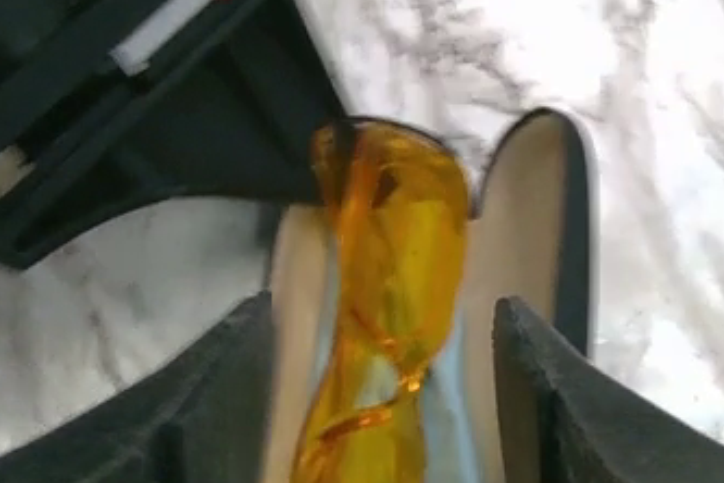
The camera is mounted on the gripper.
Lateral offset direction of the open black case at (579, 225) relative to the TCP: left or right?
right
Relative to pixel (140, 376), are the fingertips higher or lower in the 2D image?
higher
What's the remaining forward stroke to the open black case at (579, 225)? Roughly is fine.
6cm
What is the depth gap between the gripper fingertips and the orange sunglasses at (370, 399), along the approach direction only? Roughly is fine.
3cm
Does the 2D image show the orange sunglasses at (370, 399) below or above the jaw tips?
below
